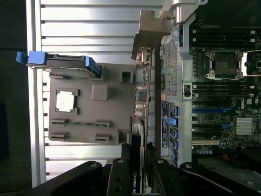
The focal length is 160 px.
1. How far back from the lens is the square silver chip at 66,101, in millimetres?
approximately 397 millimetres
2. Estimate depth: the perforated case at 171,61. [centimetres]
approximately 31.7 centimetres
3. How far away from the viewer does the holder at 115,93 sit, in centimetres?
approximately 41.7 centimetres
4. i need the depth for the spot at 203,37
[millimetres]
approximately 400 millimetres
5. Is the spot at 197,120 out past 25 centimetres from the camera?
yes
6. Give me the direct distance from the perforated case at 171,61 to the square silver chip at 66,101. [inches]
approximately 10.4 inches
